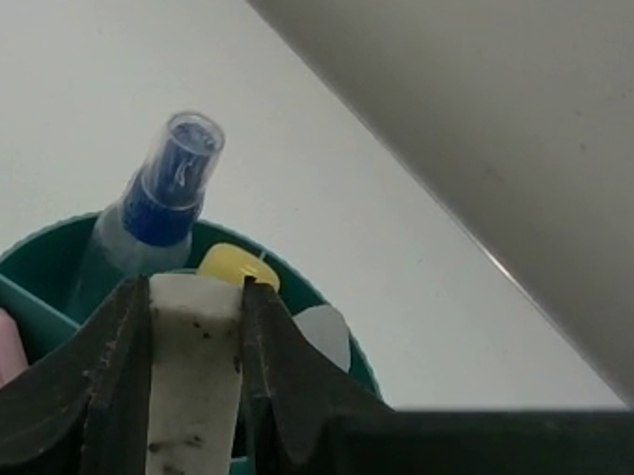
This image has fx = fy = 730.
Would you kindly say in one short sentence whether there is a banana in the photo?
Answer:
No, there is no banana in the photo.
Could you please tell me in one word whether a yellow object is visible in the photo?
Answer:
Yes
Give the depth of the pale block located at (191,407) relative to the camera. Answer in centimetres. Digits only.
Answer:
15.4
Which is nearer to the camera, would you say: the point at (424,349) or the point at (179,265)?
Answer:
point at (179,265)
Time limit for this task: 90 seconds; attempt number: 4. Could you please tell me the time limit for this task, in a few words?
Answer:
90 seconds
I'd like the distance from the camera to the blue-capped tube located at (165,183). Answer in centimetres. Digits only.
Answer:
21.1
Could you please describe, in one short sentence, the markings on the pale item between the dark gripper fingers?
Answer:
It has scattered dark specks and smudges on it.
